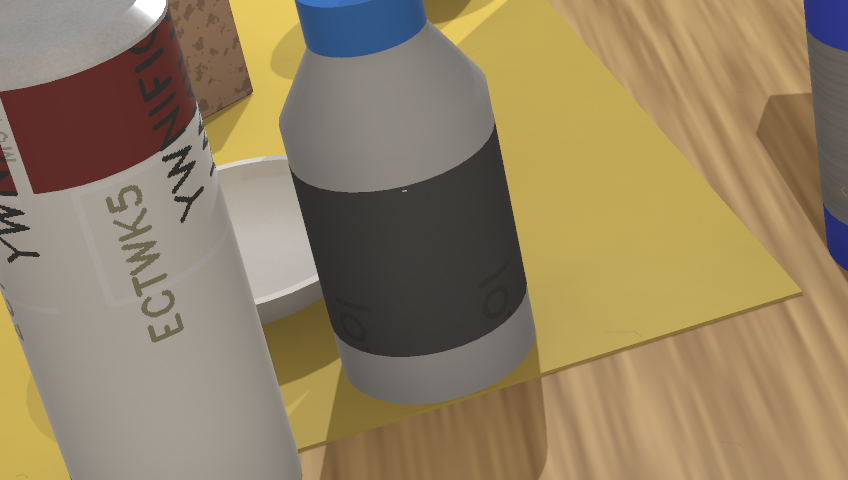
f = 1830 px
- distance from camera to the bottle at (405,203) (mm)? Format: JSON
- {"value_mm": 436}
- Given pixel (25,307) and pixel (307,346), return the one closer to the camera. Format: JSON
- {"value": "pixel (25,307)"}
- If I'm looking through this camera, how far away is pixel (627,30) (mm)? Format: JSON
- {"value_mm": 633}
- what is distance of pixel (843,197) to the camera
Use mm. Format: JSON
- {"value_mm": 470}
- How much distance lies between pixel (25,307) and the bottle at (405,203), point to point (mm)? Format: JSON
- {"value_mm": 95}
